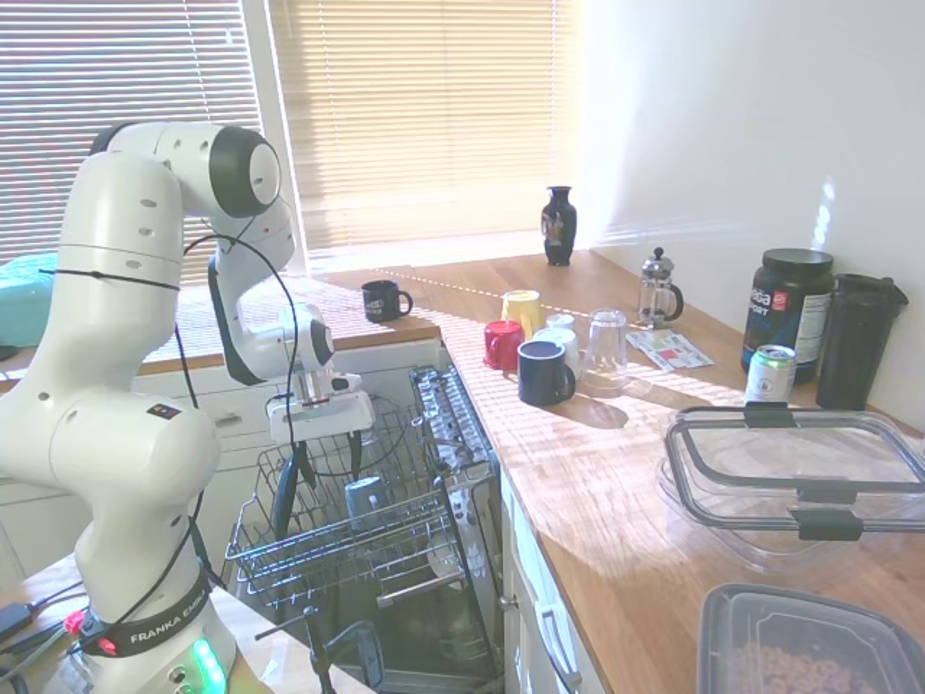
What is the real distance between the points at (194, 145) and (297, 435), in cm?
60.5
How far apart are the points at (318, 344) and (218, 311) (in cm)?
16.9
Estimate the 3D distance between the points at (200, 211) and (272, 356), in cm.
34.4
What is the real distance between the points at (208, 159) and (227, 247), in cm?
20.1
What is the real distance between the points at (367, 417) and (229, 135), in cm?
58.4
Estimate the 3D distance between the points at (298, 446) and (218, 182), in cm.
59.9
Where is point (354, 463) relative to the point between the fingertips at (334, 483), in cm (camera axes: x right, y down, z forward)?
4.2, -4.2, -1.4
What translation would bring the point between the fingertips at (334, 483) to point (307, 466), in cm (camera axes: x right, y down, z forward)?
-5.1, -3.6, -0.9
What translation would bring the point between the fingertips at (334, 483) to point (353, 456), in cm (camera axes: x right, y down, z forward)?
3.9, -5.6, -1.5
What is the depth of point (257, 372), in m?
0.968
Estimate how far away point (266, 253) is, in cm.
81.3
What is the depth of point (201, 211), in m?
0.665
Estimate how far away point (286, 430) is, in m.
1.088
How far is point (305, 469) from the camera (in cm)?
109.6
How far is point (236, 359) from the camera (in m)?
0.951
